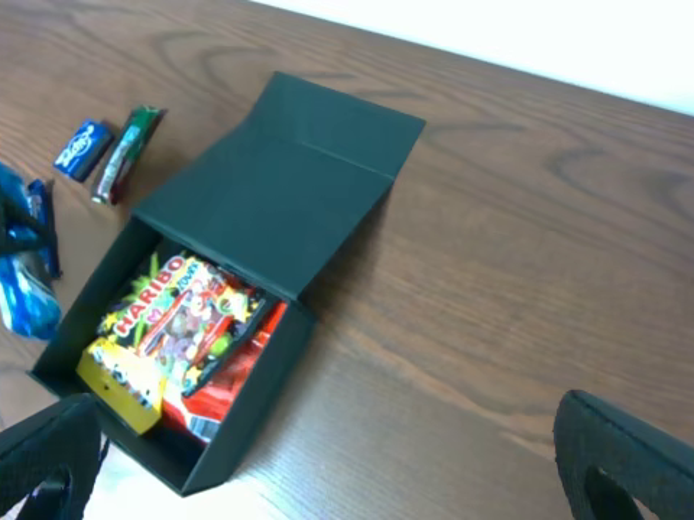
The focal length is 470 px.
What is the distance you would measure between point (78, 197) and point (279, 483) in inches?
16.59

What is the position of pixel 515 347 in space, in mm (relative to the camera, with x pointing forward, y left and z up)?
(429, -150, -78)

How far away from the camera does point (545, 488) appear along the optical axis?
39.1 centimetres

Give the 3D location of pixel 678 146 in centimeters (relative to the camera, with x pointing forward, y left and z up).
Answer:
(45.9, -31.4, 10.8)

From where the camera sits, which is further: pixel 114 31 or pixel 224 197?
pixel 114 31

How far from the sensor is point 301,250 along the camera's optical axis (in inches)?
16.76

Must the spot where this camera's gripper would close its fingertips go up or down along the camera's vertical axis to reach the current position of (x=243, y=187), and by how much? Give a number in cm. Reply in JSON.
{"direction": "up", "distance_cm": 11.0}

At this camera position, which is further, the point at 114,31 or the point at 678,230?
the point at 114,31

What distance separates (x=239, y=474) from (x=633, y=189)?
45.8 centimetres

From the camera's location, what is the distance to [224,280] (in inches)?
17.24

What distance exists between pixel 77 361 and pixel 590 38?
59.4 centimetres

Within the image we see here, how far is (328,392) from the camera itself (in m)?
0.445

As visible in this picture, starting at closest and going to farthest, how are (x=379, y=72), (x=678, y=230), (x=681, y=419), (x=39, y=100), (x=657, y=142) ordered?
(x=681, y=419) → (x=678, y=230) → (x=657, y=142) → (x=379, y=72) → (x=39, y=100)

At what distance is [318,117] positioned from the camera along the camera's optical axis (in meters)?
0.538

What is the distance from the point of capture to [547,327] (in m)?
0.429

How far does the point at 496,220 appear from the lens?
0.468 metres

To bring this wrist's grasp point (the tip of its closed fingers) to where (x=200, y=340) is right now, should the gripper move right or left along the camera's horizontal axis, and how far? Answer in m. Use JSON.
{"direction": "left", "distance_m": 0.126}

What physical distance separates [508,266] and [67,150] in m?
0.535

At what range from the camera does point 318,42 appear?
1.888 feet

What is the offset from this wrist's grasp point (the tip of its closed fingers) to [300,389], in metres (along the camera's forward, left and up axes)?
(0.356, 0.040, -0.090)

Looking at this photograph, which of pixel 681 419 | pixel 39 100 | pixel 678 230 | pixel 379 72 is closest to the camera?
pixel 681 419

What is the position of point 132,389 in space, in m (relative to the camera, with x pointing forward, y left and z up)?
(0.441, 0.208, -0.125)

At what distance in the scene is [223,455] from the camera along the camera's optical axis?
1.300ft

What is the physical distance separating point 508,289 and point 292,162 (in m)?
0.255

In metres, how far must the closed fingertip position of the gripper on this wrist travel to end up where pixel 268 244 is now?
0.344

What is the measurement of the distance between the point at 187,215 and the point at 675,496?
0.438 metres
